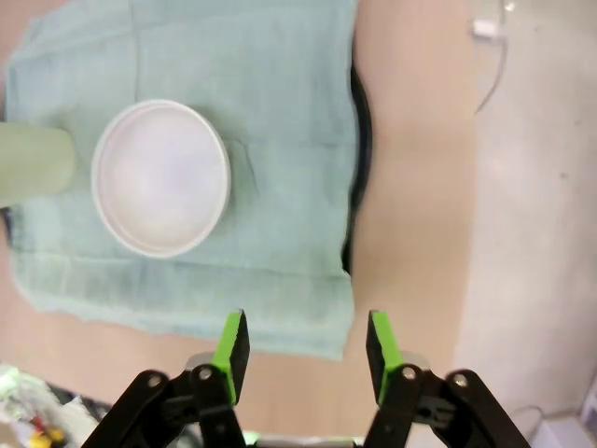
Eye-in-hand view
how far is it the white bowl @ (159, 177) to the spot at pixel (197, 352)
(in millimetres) 175
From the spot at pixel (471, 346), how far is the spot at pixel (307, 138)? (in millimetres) 1304
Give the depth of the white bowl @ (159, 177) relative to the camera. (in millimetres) 261
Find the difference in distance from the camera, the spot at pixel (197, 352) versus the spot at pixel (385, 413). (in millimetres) 232
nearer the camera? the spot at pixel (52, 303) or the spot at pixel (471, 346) spot at pixel (52, 303)
